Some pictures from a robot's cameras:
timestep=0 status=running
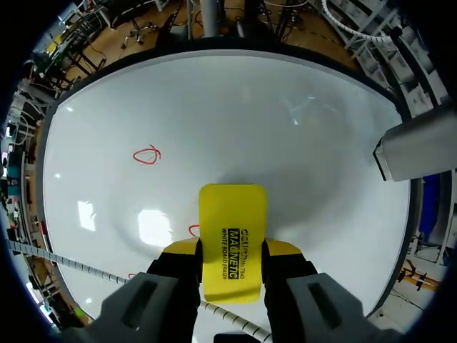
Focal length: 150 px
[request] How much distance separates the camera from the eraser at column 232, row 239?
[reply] Approximately 9.3 centimeters.
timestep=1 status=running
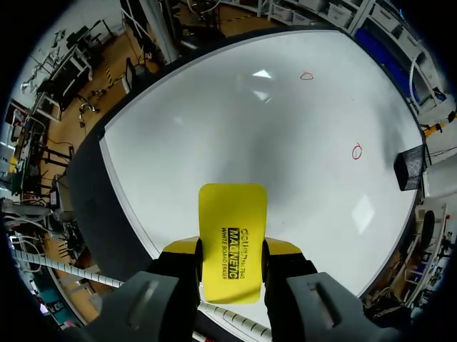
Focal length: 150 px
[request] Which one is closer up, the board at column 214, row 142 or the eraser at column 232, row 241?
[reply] The eraser.
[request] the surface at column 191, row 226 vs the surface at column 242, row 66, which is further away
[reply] The surface at column 242, row 66.
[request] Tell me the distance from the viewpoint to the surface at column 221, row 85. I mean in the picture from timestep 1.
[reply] Approximately 20.7 centimeters.
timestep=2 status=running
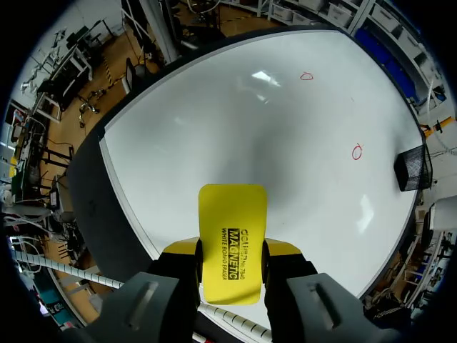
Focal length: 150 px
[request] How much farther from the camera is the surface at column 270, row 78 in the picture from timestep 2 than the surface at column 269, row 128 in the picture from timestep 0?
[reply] 5.9 centimeters.
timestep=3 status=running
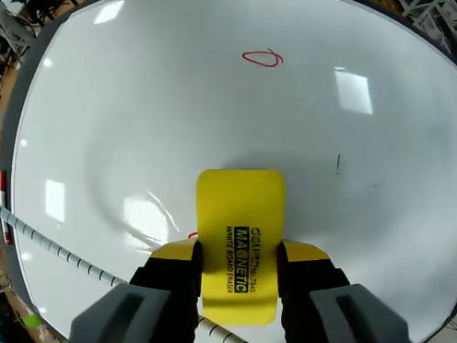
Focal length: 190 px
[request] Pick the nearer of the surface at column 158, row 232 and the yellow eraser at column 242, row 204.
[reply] The yellow eraser at column 242, row 204.
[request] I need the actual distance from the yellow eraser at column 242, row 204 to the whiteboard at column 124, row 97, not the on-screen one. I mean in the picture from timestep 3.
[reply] Approximately 14.9 centimeters.
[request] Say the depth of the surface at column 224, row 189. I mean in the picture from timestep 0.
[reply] Approximately 10.0 centimeters.
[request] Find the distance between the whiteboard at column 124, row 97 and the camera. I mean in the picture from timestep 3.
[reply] Approximately 15.7 centimeters.
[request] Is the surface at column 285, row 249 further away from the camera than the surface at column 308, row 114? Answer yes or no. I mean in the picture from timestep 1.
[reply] No.
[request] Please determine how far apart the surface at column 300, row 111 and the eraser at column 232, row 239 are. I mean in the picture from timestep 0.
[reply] Approximately 15.4 centimeters.
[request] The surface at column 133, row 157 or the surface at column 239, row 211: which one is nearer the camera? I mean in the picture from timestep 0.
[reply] The surface at column 239, row 211.
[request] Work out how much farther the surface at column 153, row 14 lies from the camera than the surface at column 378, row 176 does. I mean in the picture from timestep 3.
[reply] Approximately 2.6 centimeters.
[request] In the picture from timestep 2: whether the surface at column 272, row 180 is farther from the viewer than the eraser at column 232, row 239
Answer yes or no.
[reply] Yes.
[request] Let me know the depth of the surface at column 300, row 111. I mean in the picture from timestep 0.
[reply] Approximately 15.2 centimeters.
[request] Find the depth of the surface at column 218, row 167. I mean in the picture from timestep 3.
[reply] Approximately 14.7 centimeters.
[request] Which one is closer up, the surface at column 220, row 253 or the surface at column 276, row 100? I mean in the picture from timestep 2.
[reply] The surface at column 220, row 253.
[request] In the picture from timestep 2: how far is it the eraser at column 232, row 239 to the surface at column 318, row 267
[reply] Approximately 17.2 centimeters.
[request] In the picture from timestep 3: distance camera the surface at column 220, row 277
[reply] Approximately 9.6 centimeters.
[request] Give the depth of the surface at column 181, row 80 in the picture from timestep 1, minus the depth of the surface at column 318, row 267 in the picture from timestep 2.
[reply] 4.9 centimeters.
